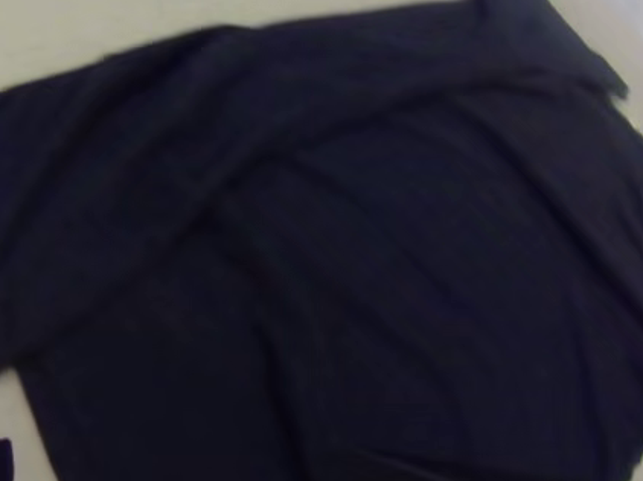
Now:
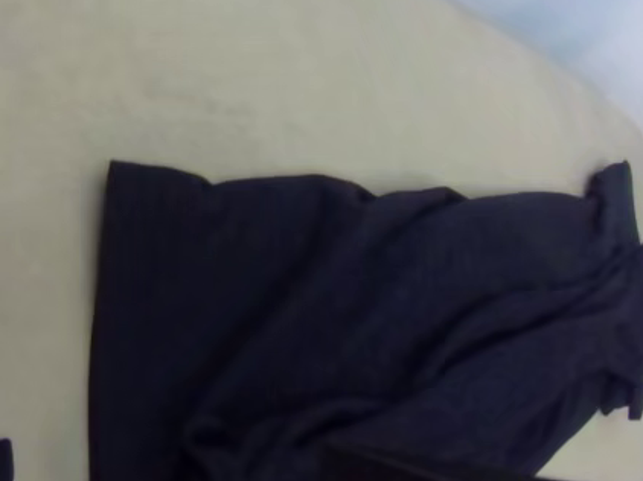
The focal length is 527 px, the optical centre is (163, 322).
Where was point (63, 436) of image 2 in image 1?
out of view
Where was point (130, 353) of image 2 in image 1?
out of view
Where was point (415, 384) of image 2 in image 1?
[254, 184]
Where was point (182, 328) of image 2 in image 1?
out of view
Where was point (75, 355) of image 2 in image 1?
out of view
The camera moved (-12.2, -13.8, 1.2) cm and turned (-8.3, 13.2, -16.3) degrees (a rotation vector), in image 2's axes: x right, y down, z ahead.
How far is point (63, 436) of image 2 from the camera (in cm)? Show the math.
Match in image 1: out of view, so can't triangulate
Depth by eye ≈ 19.7 cm
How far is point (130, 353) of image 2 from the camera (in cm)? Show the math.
Match in image 1: out of view, so can't triangulate
Depth by eye ≈ 20.6 cm
